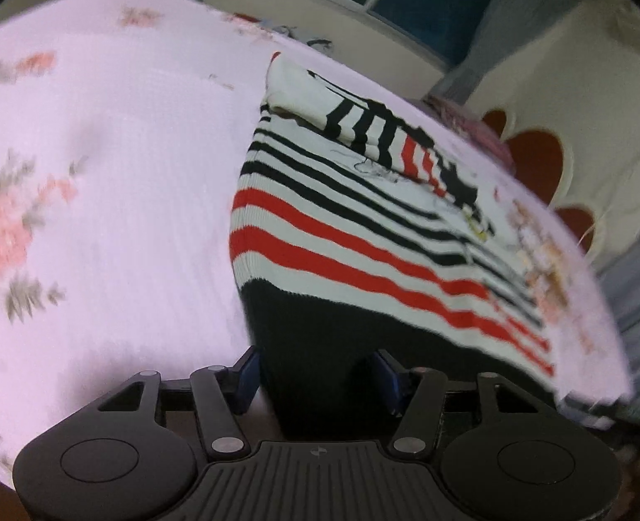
- greater camera distance (the point at <444, 66>, the point at <141, 51>): point at <444, 66>
- greater camera distance (the point at <419, 247>, the point at <365, 32>): point at <365, 32>
- greater camera distance (the point at <546, 221>, the point at <386, 77>): point at <386, 77>
- real distance the point at <444, 66> to the point at <310, 211> (centimetres): 227.5
